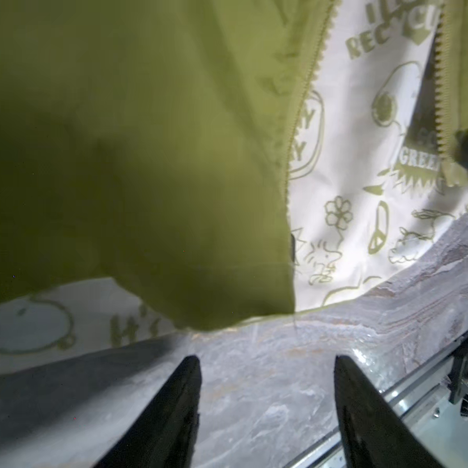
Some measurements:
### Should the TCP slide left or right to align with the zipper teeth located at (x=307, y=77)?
Right

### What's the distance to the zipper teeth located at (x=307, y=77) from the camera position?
104 mm

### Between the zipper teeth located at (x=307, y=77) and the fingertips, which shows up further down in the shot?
The fingertips

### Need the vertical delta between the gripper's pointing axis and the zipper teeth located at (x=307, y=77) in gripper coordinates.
Up by 89 mm

